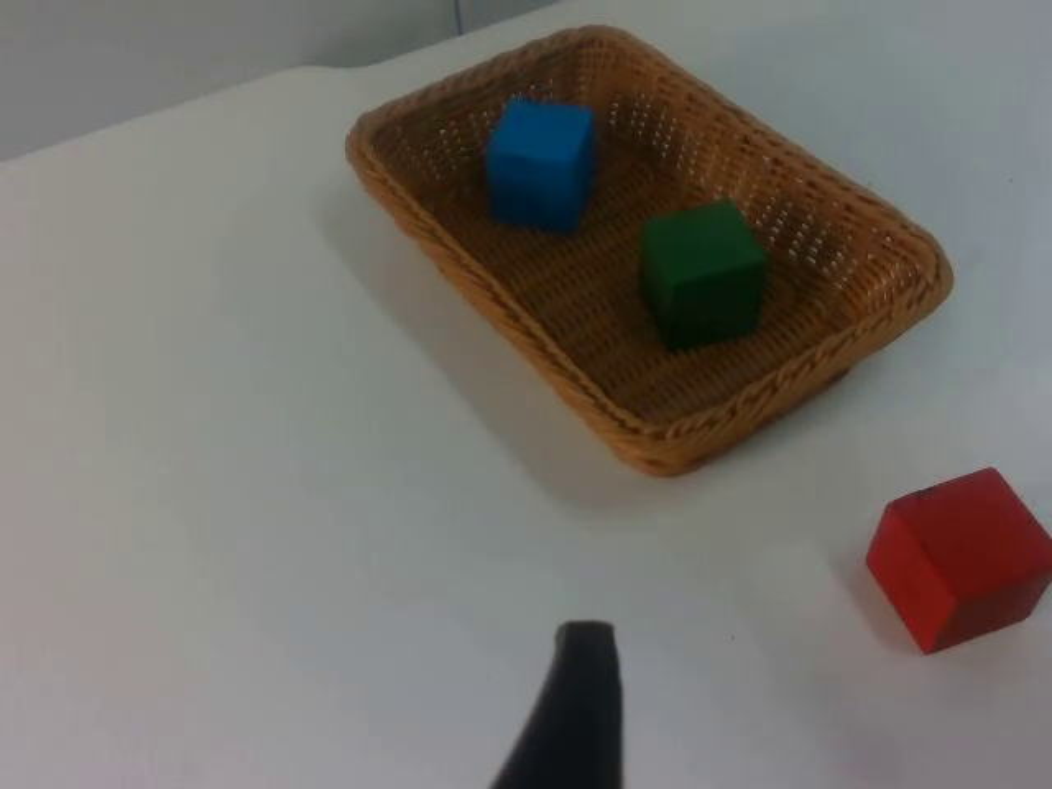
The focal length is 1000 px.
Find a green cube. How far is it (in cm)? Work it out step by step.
Pixel: (702, 255)
Opposite edges: (687, 211), (722, 341)
Size in the image = √((722 - 687)² + (341 - 211)²) = 135 px
Real size ≈ 6.8 cm
Distance from the camera = focal length · real size / size in the image = 1000 · 6.8 / 135 = 50.4 cm
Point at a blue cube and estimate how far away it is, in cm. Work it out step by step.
Pixel: (543, 143)
Opposite edges: (533, 225), (547, 105)
Size in the image = √((547 - 533)² + (225 - 105)²) = 121 px
Real size ≈ 6.7 cm
Distance from the camera = focal length · real size / size in the image = 1000 · 6.7 / 121 = 55.4 cm
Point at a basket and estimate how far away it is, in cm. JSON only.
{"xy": [857, 272], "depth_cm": 51.3}
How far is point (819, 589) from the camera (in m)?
0.440
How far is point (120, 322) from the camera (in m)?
0.571
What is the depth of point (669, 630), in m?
0.432
